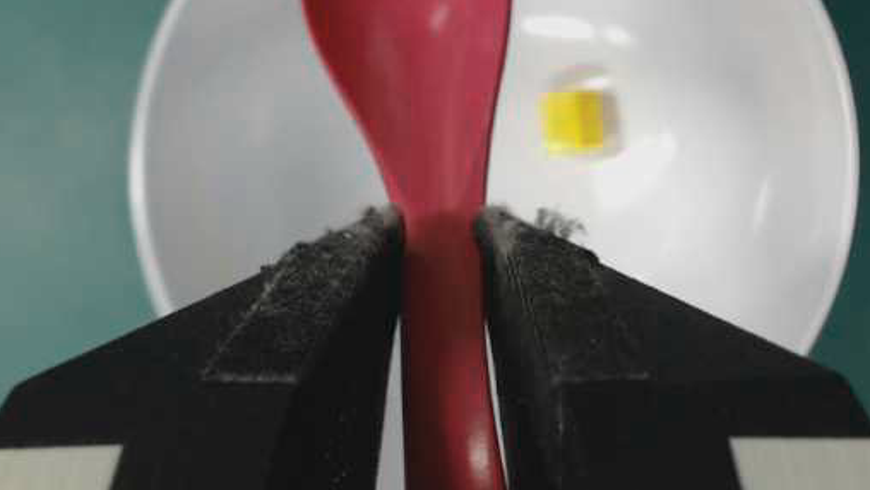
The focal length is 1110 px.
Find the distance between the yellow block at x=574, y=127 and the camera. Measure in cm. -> 27.8 cm
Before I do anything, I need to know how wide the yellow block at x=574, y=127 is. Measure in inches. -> 0.6 in
